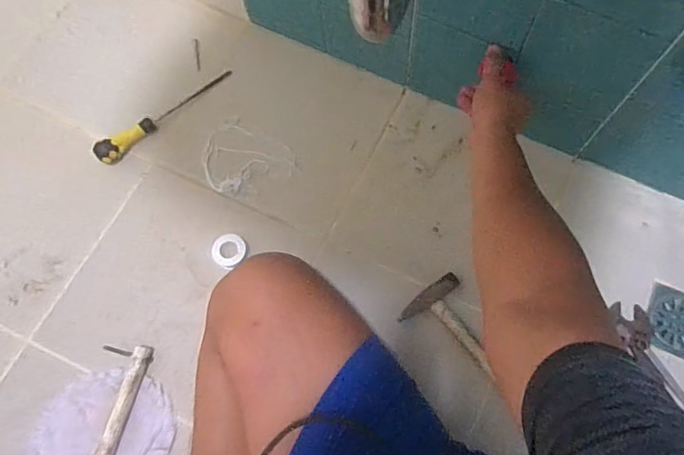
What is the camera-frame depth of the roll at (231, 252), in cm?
70.4
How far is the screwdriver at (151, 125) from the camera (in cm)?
76.4
